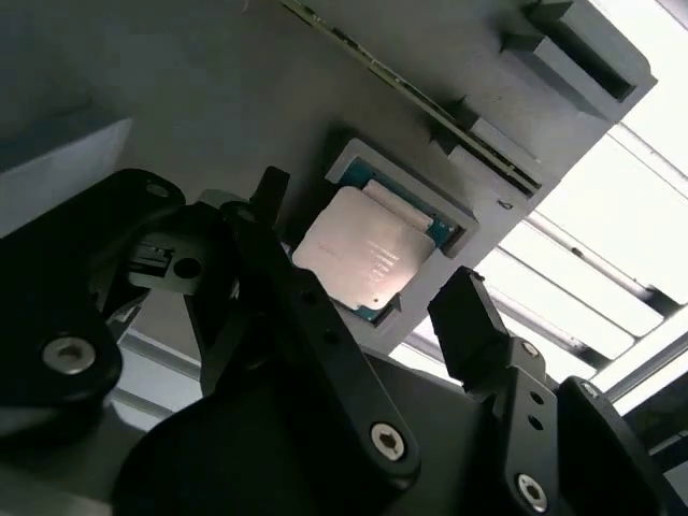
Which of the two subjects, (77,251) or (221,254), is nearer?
(77,251)

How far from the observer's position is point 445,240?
16.0cm

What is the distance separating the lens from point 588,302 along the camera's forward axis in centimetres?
19.3

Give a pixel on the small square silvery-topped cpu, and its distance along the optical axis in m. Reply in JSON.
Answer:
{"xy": [366, 252], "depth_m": 0.157}

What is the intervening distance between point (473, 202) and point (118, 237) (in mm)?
125

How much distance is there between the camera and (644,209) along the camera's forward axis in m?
0.171

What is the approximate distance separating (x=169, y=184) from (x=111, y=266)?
3.2 cm

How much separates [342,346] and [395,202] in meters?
0.084

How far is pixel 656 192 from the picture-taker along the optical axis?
0.548 feet

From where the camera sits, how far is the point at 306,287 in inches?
3.48

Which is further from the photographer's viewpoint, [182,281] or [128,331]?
[128,331]

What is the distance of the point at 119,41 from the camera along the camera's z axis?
13.8 cm

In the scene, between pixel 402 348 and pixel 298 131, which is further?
pixel 402 348

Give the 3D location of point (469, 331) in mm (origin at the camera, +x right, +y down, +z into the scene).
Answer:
(36, 21, 119)

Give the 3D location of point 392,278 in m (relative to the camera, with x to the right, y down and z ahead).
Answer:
(0.019, 0.009, 0.163)

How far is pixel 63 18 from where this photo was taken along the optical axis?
0.135 meters

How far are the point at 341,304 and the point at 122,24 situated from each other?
12.4 cm

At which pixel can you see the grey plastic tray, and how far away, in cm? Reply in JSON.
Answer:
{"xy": [216, 86], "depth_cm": 14.5}

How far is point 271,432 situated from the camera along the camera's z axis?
65 millimetres
